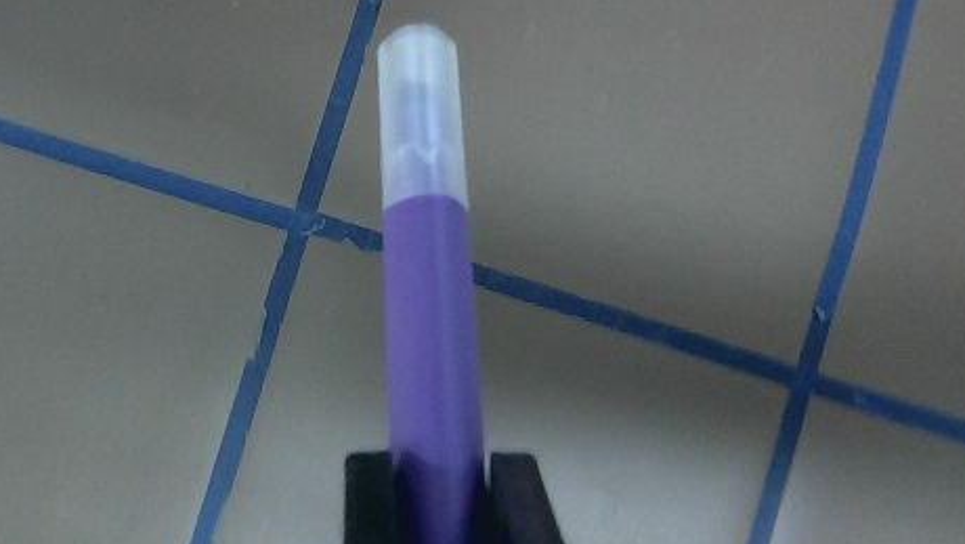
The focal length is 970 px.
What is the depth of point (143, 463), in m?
0.42
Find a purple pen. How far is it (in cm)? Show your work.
Position in the image: (433, 351)
Edges: (386, 350), (478, 343)
Apparent span = sqrt((478 - 386)^2 + (350 - 343)^2) = 92 px
Actual span ≈ 1.5 cm
Distance = focal length * actual span / apparent span = 970 * 1.5 / 92 = 15.8 cm
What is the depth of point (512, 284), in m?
0.43
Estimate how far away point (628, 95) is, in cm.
44.0
